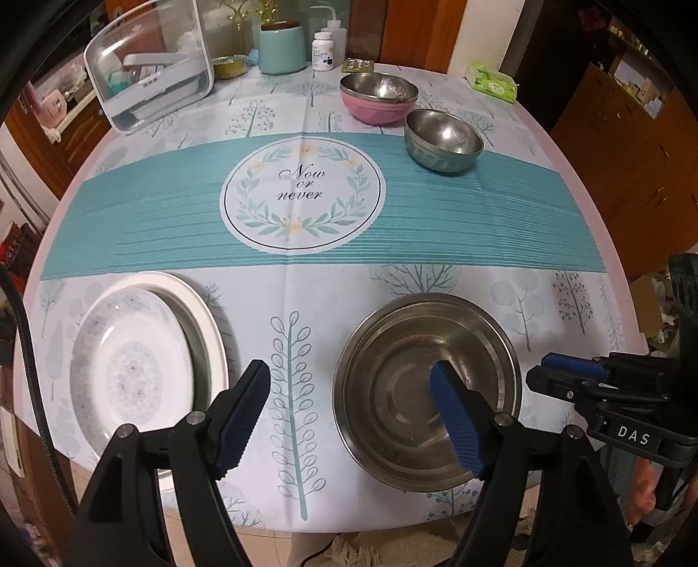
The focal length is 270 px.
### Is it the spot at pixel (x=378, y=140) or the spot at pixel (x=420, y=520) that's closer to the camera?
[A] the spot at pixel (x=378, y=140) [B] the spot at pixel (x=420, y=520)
B

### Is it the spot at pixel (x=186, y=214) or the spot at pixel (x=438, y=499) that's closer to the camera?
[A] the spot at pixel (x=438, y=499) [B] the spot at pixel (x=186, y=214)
A

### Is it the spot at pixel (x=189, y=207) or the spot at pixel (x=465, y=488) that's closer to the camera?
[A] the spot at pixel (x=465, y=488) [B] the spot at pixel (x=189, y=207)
A

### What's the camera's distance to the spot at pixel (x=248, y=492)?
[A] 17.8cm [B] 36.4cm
A

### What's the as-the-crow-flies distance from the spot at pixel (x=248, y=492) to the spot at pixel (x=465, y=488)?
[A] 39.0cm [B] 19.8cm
B

